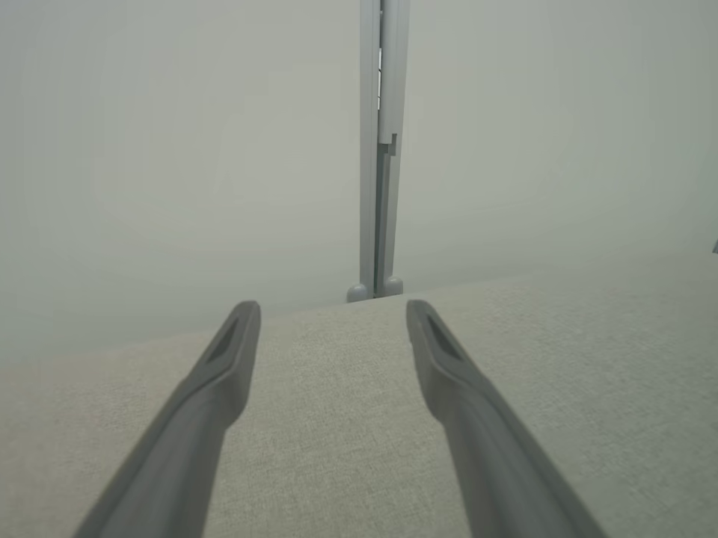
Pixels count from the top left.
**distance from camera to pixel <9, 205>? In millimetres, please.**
465 mm

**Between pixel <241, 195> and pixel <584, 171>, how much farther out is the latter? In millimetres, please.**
186 mm

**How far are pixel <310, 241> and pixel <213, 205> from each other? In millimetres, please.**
165 mm

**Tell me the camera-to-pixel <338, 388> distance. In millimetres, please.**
257 mm

